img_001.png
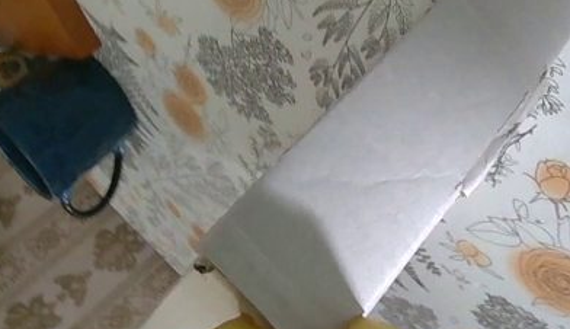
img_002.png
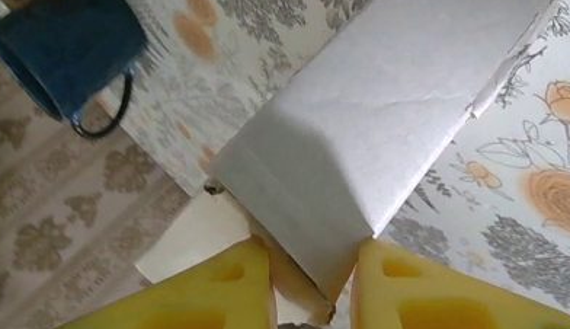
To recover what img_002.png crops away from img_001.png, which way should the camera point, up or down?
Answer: up
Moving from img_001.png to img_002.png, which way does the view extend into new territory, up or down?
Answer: down
